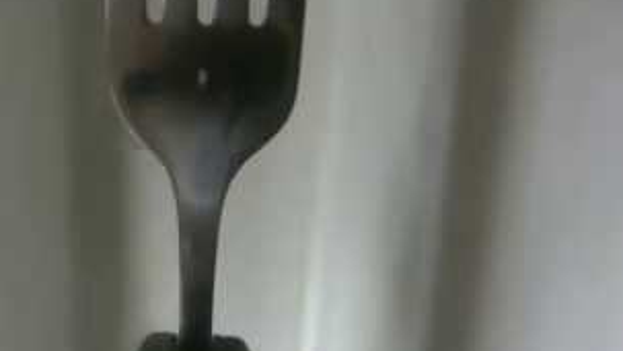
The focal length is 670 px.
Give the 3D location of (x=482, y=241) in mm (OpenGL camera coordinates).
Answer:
(49, -19, -214)

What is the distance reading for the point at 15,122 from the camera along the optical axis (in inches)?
7.00

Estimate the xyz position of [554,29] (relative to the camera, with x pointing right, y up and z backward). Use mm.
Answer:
(66, 41, -197)

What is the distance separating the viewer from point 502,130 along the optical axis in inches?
8.03

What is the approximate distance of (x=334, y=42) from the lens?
19.0 cm

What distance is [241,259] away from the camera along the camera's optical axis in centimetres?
20.5

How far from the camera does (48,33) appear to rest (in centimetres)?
17.3

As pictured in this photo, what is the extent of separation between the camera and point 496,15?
7.60 inches

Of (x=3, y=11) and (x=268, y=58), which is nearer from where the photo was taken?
(x=268, y=58)

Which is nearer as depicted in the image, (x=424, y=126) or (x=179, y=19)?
(x=179, y=19)

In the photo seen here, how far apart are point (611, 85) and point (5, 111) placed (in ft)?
0.566

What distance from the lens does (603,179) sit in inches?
8.43

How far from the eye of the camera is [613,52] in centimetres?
20.2

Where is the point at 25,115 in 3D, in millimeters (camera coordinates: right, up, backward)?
(-81, 17, -178)

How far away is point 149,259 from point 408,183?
0.264ft

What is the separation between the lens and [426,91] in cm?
19.7

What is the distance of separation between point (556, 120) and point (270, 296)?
0.098m

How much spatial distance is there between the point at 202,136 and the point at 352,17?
0.371ft

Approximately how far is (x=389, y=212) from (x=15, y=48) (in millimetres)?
118

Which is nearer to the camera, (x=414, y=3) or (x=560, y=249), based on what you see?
(x=414, y=3)

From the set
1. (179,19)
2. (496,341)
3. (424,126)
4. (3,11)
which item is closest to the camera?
(179,19)

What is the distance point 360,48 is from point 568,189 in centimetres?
7.6

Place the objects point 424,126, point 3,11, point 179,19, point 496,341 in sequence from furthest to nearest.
point 496,341 > point 424,126 > point 3,11 > point 179,19
